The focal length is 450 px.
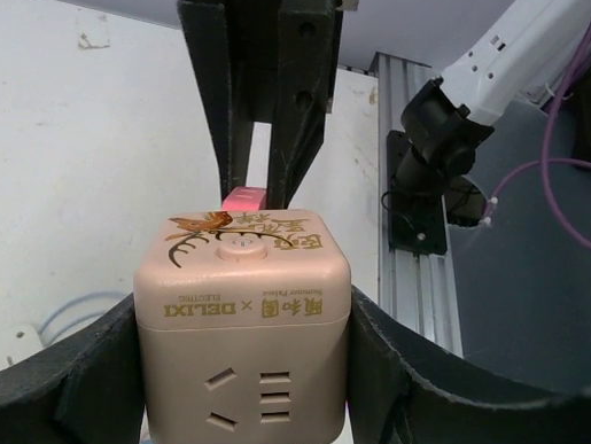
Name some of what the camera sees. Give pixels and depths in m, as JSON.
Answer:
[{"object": "plug", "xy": [246, 199], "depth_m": 0.216}, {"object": "beige cube", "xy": [242, 328], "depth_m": 0.111}]

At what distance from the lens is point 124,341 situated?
10.8 centimetres

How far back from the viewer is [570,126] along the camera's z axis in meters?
0.740

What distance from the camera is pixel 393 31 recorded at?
73.7 cm

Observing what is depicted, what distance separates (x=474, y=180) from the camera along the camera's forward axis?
63.2 centimetres

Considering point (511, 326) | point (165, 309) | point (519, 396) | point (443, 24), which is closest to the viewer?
point (519, 396)

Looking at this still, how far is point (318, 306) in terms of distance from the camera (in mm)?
112

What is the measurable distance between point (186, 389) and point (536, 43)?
428 mm

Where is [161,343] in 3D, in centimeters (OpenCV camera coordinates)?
(-3.3, 3.0, 11.0)

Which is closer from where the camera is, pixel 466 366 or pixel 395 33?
pixel 466 366

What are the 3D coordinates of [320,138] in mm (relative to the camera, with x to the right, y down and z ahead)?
(13, -44, 233)

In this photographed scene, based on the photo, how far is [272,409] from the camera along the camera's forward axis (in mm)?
119

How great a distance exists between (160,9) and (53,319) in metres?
0.561

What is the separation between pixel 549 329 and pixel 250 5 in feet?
1.610

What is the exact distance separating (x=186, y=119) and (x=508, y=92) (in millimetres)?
382

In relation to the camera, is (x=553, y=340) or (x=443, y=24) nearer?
(x=553, y=340)

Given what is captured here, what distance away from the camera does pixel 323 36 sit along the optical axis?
0.185 metres

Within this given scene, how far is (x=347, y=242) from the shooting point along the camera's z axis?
52.7 centimetres
